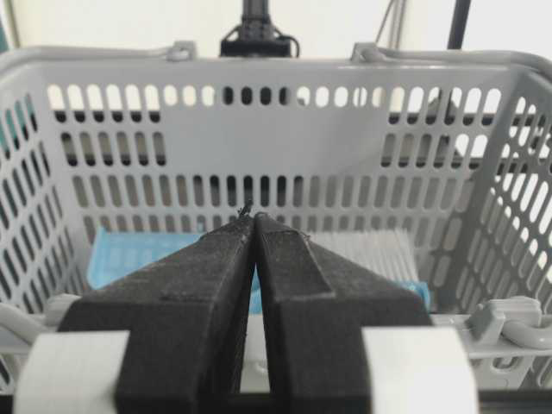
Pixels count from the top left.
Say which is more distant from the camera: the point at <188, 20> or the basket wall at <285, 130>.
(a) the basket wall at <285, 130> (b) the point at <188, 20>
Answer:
b
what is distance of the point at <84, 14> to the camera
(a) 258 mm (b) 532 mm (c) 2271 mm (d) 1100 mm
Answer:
d
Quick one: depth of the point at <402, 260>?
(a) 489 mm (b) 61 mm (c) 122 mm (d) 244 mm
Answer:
a
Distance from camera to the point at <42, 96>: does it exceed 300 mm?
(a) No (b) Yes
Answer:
b
